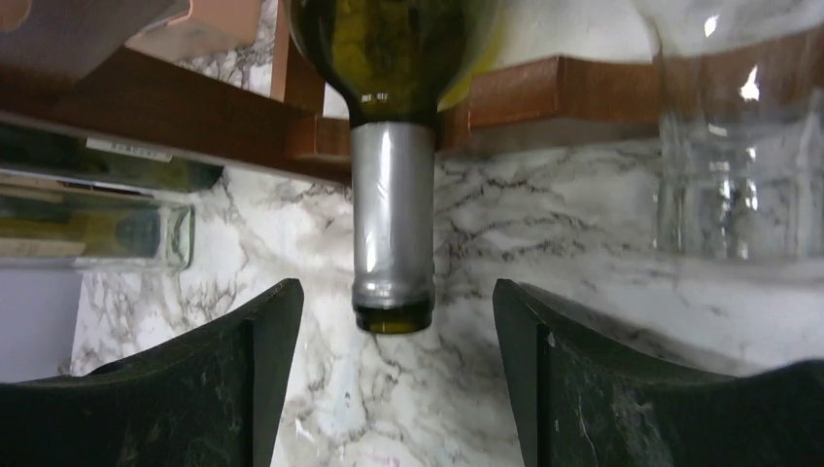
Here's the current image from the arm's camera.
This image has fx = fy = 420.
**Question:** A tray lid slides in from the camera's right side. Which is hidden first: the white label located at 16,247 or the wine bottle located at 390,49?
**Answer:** the wine bottle

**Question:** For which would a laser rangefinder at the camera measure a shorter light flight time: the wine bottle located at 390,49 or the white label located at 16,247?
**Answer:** the wine bottle

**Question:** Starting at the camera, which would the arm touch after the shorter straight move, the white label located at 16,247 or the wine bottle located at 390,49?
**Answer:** the wine bottle

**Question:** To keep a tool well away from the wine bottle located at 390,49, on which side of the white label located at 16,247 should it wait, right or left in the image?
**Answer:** left

